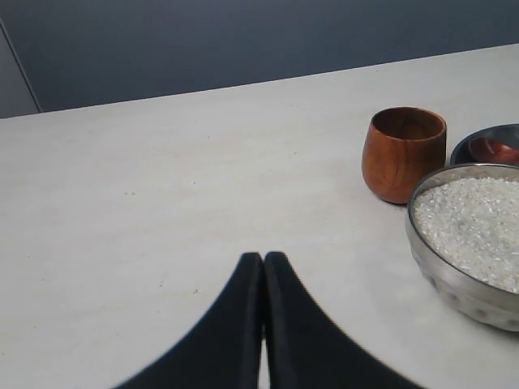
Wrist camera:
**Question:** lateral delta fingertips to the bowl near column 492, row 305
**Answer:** Should be 138 mm to the right.

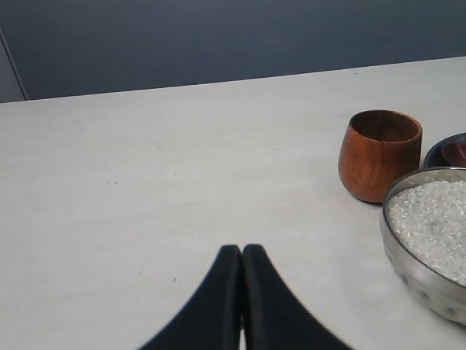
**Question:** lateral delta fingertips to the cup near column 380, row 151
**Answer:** Should be 128 mm to the right.

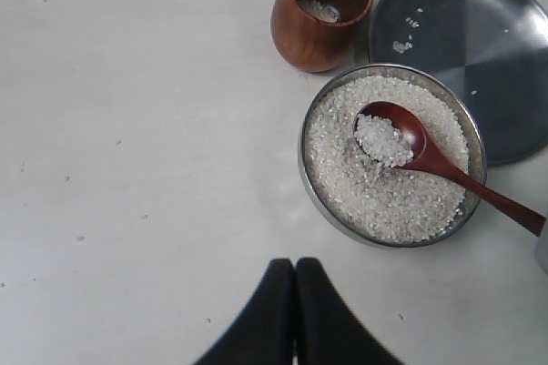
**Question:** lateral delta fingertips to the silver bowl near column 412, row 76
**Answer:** Should be 92 mm to the right.

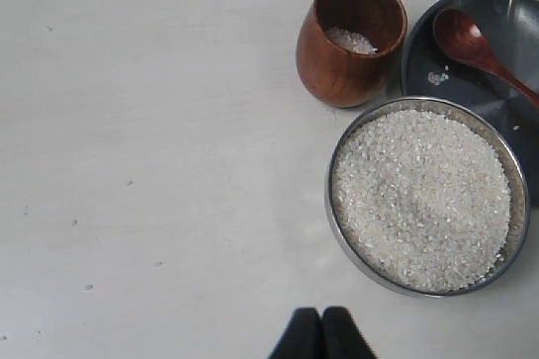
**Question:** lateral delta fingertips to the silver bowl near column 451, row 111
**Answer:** Should be 94 mm to the right.

